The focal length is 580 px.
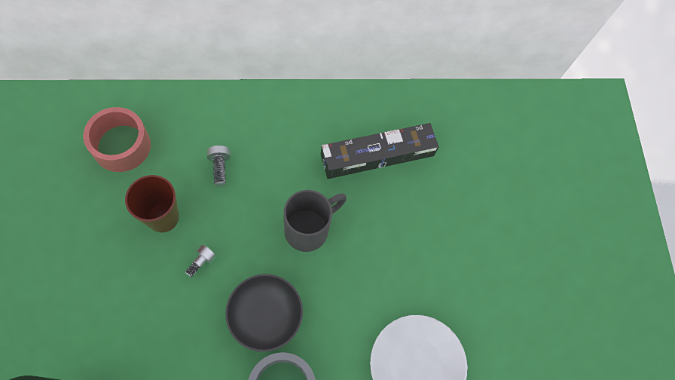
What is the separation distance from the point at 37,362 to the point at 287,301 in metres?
0.37

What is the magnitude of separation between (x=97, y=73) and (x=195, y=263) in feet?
1.95

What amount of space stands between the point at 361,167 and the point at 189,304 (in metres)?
0.35

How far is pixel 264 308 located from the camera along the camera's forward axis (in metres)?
0.88

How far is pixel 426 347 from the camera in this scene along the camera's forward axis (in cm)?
88.2

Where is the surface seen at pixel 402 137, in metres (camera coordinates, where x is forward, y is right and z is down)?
(0.967, 0.108, -0.087)

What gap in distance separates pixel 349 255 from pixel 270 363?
8.21 inches

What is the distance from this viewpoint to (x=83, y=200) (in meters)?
0.93

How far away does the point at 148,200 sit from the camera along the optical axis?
2.962ft

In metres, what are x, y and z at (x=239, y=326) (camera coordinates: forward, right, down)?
(0.866, -0.146, 0.202)

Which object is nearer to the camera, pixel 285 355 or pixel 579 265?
pixel 285 355

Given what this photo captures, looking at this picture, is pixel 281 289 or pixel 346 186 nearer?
pixel 281 289

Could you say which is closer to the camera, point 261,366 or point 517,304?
point 261,366

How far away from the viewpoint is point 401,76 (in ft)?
4.33

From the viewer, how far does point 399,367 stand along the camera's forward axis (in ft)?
2.85

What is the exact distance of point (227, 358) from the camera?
85.7 cm

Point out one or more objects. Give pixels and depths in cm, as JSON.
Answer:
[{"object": "box", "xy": [378, 150], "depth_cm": 95.5}, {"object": "mug", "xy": [310, 219], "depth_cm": 94.0}, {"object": "cup", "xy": [153, 203], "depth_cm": 91.8}]

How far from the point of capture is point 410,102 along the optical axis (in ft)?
3.40
